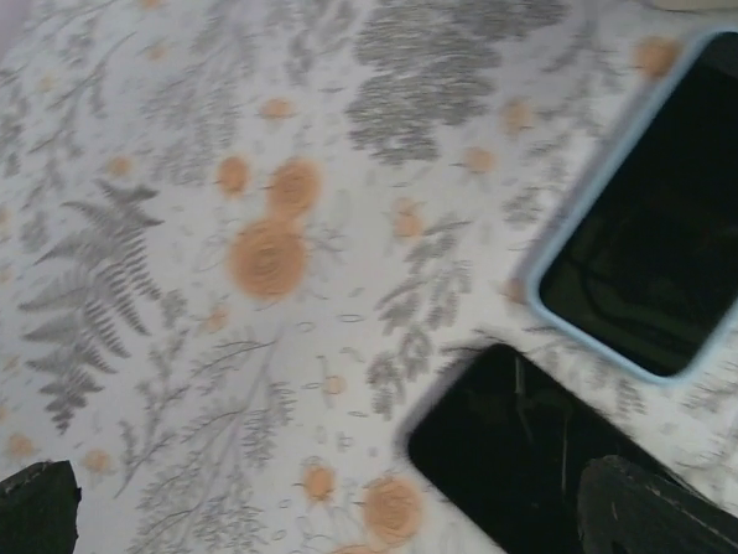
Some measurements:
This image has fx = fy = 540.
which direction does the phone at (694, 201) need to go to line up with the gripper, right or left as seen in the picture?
left
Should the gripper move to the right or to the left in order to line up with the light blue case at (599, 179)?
right
